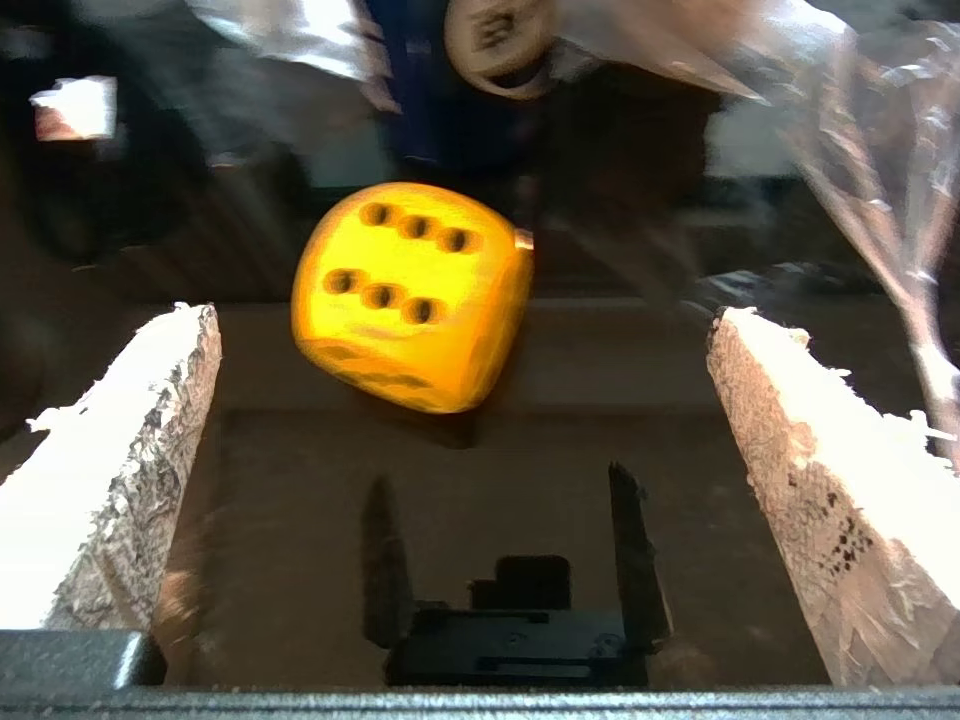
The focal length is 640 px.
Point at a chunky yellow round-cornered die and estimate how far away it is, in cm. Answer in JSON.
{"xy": [411, 295], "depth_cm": 16.4}
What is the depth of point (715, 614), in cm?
16.7
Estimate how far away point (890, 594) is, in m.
0.07
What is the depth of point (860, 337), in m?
0.19
